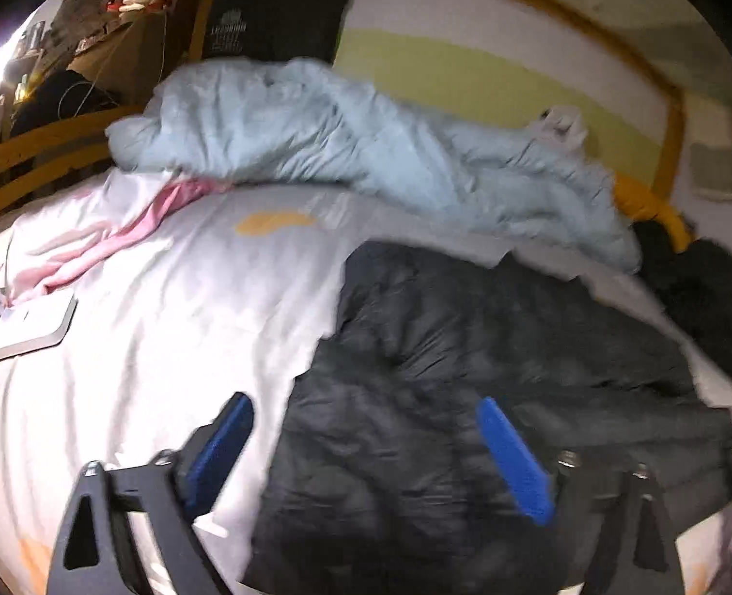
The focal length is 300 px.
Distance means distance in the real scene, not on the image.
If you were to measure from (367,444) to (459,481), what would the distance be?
5.2 centimetres

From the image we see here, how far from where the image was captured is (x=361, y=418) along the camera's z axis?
0.136 meters

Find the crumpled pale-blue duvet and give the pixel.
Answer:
(366, 149)

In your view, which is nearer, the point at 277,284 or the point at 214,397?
the point at 214,397

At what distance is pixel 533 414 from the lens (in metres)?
0.149

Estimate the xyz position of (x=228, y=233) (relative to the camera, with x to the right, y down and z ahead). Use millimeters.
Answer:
(-208, -99, 411)

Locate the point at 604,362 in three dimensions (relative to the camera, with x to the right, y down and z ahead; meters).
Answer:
(0.247, 0.063, 0.229)

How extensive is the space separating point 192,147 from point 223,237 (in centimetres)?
25.6

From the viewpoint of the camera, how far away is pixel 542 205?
64.3 centimetres

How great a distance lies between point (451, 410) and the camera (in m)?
0.149

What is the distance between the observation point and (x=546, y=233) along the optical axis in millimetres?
655

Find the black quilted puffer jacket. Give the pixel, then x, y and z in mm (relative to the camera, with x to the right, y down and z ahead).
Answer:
(488, 376), at (89, 57, 198)

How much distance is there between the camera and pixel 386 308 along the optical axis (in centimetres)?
23.2

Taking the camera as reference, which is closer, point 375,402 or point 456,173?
point 375,402

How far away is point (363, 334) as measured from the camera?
223 mm

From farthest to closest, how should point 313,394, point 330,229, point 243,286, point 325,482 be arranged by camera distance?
1. point 330,229
2. point 243,286
3. point 313,394
4. point 325,482

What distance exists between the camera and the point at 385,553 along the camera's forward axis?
9.1cm

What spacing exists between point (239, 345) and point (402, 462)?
164 millimetres

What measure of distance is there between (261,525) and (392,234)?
479 millimetres
